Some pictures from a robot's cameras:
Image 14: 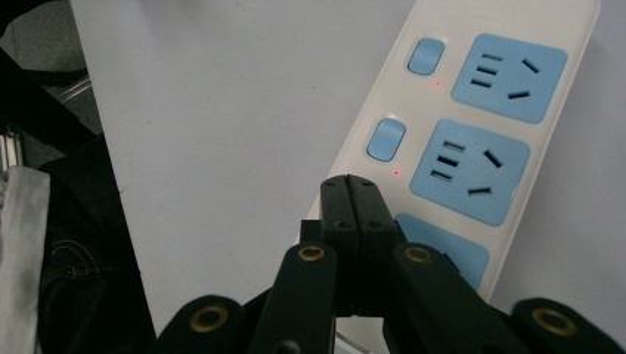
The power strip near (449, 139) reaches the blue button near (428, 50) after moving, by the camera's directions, 0.1 inches left, 1.6 inches up and 0.5 inches forward.
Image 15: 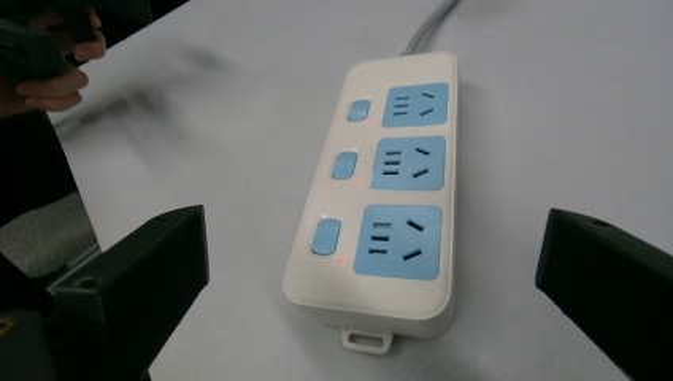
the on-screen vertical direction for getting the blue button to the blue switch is up
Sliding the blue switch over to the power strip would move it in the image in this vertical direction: down.
